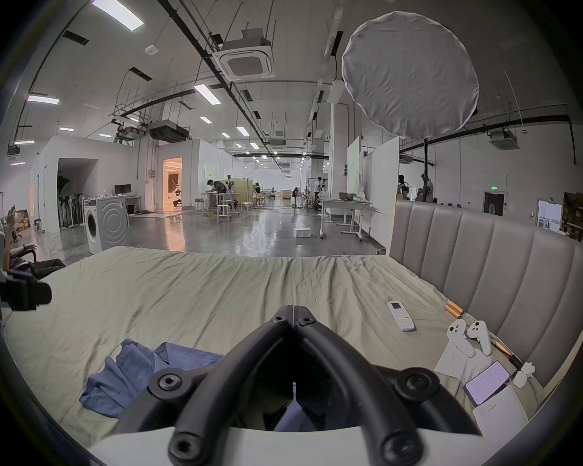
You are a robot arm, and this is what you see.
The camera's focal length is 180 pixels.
<question>Which is closer: point (264, 153), point (450, 225)?</question>
<answer>point (450, 225)</answer>
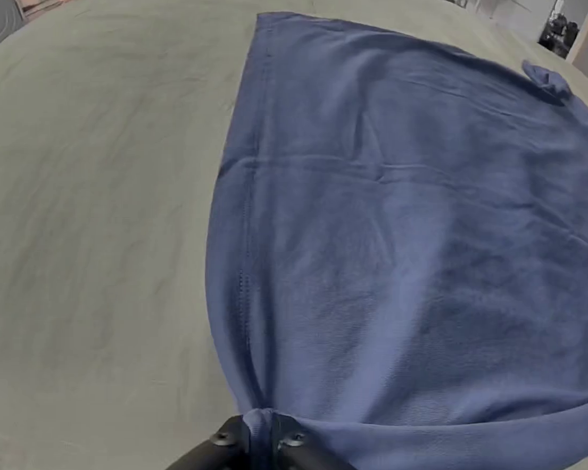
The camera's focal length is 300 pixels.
<question>Which is closer: point (196, 35), point (437, 319)?</question>
<answer>point (437, 319)</answer>
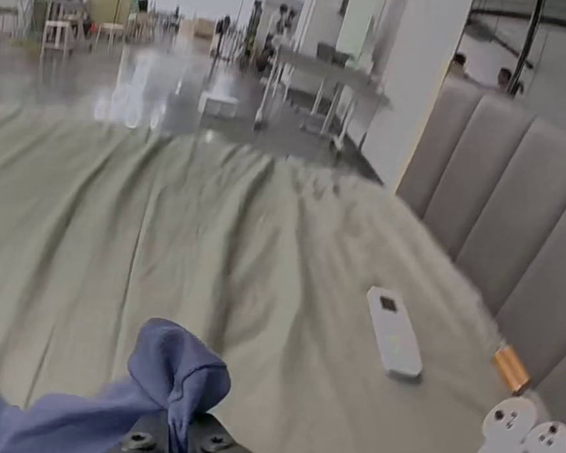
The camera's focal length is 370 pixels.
<question>Which is closer: point (95, 52), point (20, 113)?</question>
<answer>point (20, 113)</answer>
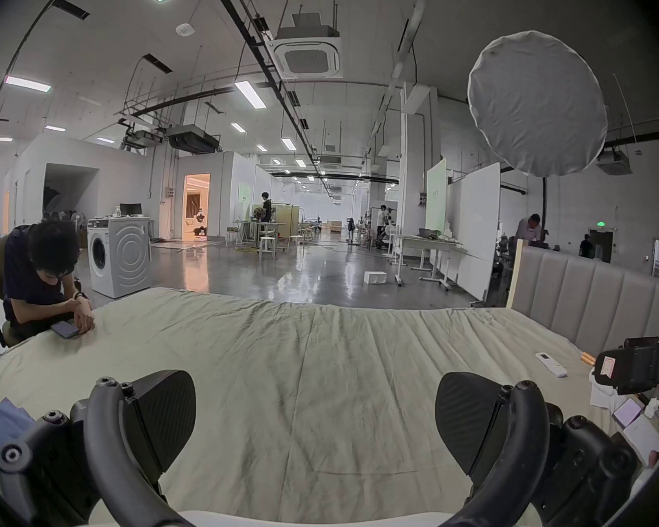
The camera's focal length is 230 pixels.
<question>Which is closer: point (253, 282), point (371, 116)?</question>
<answer>point (253, 282)</answer>
